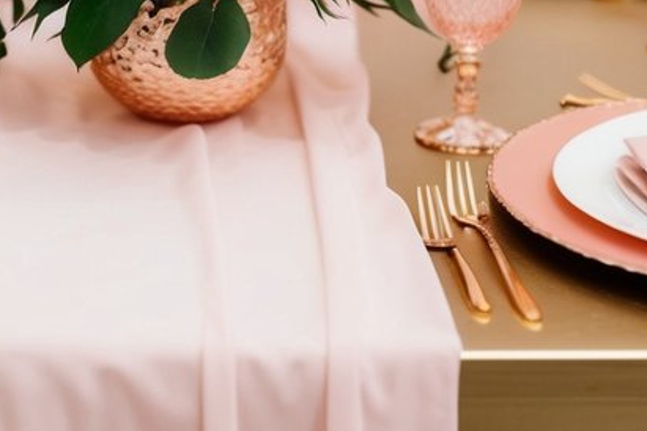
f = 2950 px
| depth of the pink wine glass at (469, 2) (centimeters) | 196.6 |
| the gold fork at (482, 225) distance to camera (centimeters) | 186.4 |
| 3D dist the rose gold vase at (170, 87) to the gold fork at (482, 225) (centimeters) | 24.1 |
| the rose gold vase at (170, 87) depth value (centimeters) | 197.3 |
